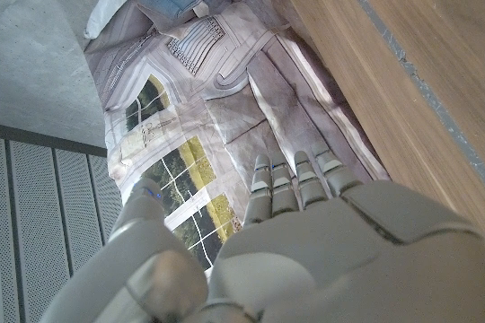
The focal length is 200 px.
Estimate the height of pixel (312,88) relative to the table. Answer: Its height is 59 millimeters.
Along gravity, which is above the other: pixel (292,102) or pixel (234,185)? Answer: It's pixel (234,185).
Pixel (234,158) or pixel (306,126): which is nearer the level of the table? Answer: It's pixel (306,126).
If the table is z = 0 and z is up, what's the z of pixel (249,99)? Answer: It's 248 millimeters up.
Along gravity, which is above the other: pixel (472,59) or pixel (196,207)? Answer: It's pixel (196,207).
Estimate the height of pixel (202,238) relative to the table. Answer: It's 523 millimeters up.
